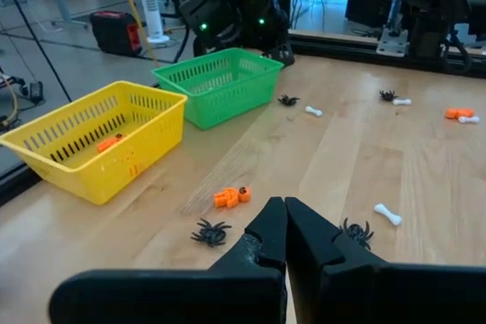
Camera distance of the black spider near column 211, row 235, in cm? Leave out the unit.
24
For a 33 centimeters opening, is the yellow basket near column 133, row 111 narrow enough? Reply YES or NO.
YES.
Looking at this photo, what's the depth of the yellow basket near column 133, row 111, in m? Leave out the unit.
0.37
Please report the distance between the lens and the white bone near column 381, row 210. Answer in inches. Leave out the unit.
10
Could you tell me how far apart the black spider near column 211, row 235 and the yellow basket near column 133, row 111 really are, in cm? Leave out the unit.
22
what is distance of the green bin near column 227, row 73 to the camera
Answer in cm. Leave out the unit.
46
